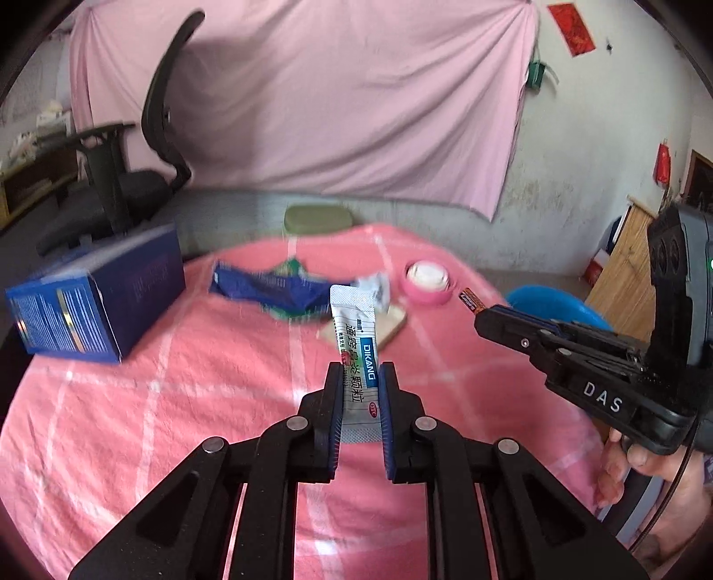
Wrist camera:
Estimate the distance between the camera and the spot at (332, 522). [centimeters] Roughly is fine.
About 10 cm.
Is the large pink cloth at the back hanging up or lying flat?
It is hanging up against the wall.
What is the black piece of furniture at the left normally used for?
It is a chair, normally used for sitting on.
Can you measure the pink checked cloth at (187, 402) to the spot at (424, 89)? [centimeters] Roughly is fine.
About 105 cm.
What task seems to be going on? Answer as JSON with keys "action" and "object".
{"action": "picking up with a gripper", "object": "small white packet"}
